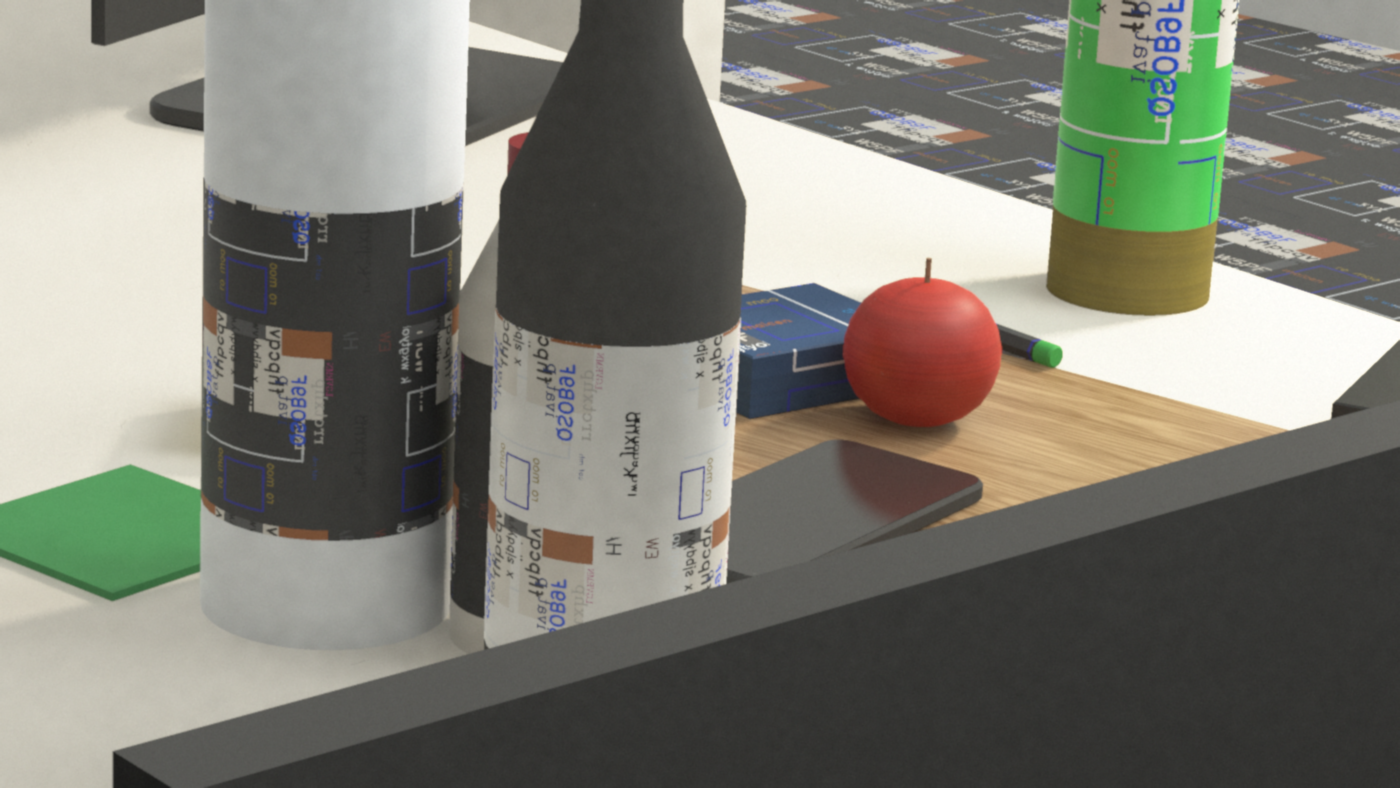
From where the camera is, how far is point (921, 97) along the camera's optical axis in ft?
16.294

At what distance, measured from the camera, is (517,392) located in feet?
3.714

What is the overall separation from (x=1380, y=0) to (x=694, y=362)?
14.492ft

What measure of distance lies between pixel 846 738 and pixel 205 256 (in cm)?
61.0

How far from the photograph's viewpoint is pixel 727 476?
1.155m

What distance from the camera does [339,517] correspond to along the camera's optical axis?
1.252m

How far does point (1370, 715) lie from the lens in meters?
0.796

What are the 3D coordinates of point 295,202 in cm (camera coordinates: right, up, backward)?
(-13.3, 6.3, -121.7)

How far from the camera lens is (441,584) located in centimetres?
129.0

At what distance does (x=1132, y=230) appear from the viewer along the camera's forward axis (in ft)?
5.503

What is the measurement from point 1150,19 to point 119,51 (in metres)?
0.678

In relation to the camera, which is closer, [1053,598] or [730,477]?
[1053,598]

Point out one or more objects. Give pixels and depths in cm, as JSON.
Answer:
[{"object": "phone", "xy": [836, 504], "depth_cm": 140.5}]

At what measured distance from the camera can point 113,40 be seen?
174.5 centimetres

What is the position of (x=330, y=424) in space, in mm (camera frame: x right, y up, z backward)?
(-124, -10, -1241)

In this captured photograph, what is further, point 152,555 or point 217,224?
point 152,555

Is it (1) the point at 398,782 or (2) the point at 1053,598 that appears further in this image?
(2) the point at 1053,598

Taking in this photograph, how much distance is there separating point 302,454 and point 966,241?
0.615 metres
